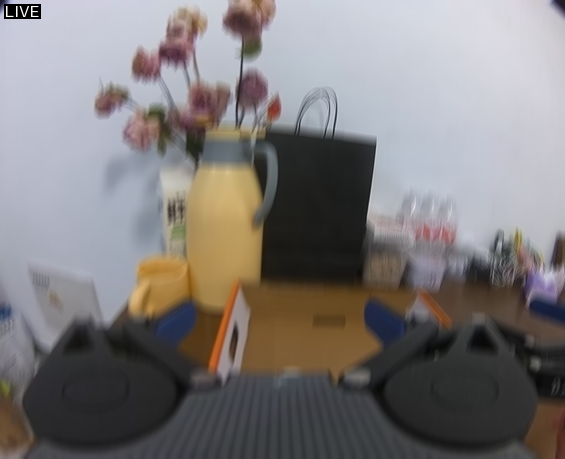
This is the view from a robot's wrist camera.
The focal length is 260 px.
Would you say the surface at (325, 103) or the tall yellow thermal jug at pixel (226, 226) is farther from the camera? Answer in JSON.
{"answer": "surface at (325, 103)"}
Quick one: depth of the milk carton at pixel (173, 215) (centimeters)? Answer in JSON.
{"answer_cm": 48.3}
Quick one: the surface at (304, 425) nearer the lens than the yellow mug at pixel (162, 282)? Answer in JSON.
{"answer": true}
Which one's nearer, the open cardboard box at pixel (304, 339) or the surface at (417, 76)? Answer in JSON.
{"answer": "open cardboard box at pixel (304, 339)"}
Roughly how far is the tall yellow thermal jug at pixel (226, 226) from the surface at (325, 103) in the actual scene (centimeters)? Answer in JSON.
{"answer_cm": 40.4}
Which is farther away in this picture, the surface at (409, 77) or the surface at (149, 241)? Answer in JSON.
{"answer": "surface at (149, 241)"}
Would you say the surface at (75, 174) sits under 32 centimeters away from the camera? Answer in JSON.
{"answer": false}
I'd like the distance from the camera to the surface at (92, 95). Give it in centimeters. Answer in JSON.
{"answer_cm": 55.0}
